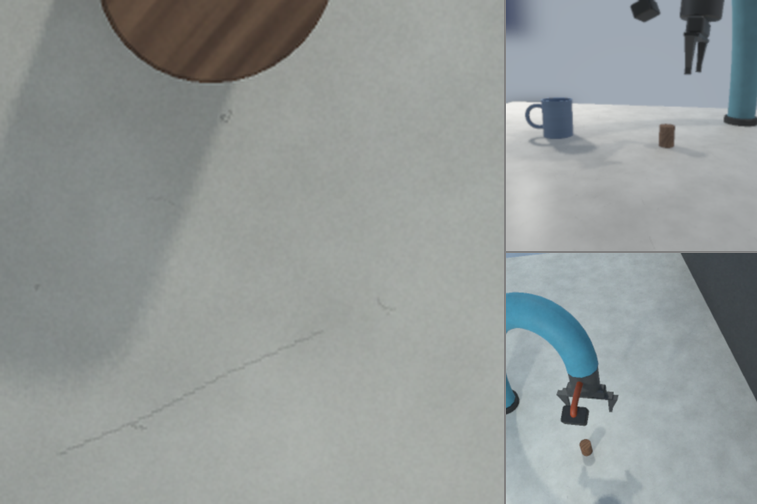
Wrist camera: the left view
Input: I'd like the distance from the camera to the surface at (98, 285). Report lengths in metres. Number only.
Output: 0.258
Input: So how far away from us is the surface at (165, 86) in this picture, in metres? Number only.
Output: 0.246
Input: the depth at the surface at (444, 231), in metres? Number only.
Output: 0.261
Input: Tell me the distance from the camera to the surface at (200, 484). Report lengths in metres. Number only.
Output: 0.275
